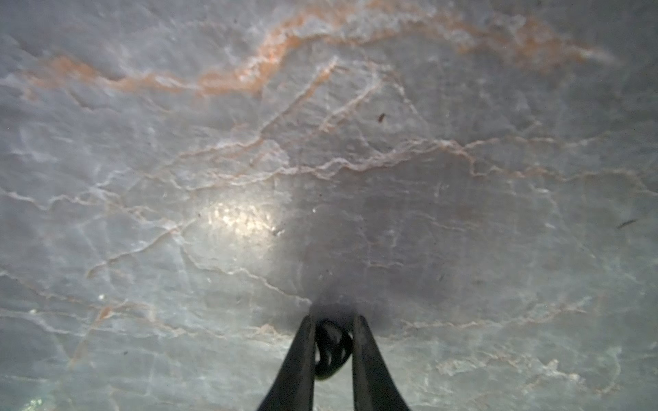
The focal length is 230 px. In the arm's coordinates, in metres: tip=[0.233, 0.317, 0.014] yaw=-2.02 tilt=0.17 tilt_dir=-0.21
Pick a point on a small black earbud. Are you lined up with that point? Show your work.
Small black earbud: pixel (331, 351)
Going straight down, the gripper lands at: (330, 329)
Offset right in the picture ~ 0.000 m
Offset up in the picture ~ -0.010 m
Picture right, in the arm's axes = (cos(yaw), sin(yaw)) = (cos(-2.02), sin(-2.02)) = (-0.434, -0.901)
Picture up, in the arm's axes = (-sin(yaw), cos(yaw)) = (0.901, -0.434)
Move = offset right * picture right + offset up * picture up = 0.000 * (-0.434, -0.901) + (-0.010) * (0.901, -0.434) = (-0.009, 0.004) m
New position = tip + move = (0.233, 0.317) + (-0.009, 0.004) = (0.224, 0.321) m
Distance to move = sqrt((-0.009)**2 + 0.004**2) = 0.010 m
Lined up (within 0.02 m)? 0.010 < 0.02, so yes
